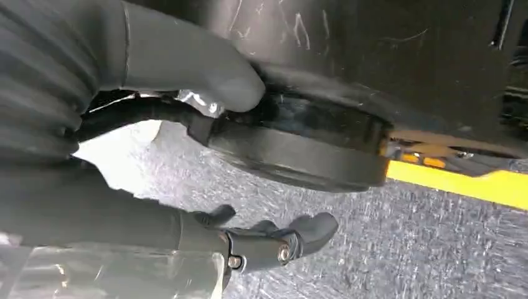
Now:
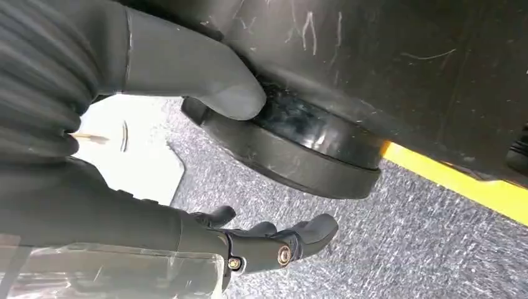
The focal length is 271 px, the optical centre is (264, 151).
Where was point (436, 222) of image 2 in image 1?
[446, 227]
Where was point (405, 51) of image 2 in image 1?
[386, 35]
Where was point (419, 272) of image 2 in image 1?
[446, 285]
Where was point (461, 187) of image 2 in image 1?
[458, 188]
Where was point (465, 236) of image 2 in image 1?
[478, 235]
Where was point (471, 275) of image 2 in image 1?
[498, 276]
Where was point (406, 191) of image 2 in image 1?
[409, 203]
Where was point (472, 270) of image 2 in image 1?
[497, 270]
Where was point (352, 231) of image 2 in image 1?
[366, 256]
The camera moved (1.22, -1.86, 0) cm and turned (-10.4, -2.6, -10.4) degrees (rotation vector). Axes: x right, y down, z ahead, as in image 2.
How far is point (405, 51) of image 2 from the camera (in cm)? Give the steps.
Match in image 1: (386, 35)
Lens distortion: small
With the camera's turn undone = (386, 35) rotated by (10.4, 2.6, 10.4) degrees = (440, -3)
Disparity in y = -3 − 51 = -54 px
Pixels from centre = -3 − 151 = -154 px
Depth = (focal length × move down − pixels from centre × move ahead) ÷ disparity = (271 × (-1.86) − (-154) × 0) ÷ (-54) = (-504.06 − 0) ÷ (-54) = -504.06 ÷ (-54) = 9.3 cm
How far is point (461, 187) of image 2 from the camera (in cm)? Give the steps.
Match in image 1: (458, 188)
Lens distortion: small
With the camera's turn undone = (458, 188) rotated by (10.4, 2.6, 10.4) degrees = (467, 175)
Disparity in y = 175 − 187 = -12 px
Pixels from centre = 175 − 151 = 24 px
Depth = (focal length × move down − pixels from centre × move ahead) ÷ disparity = (271 × (-1.86) − 24 × 0) ÷ (-12) = (-504.06 − 0) ÷ (-12) = -504.06 ÷ (-12) = 42.0 cm
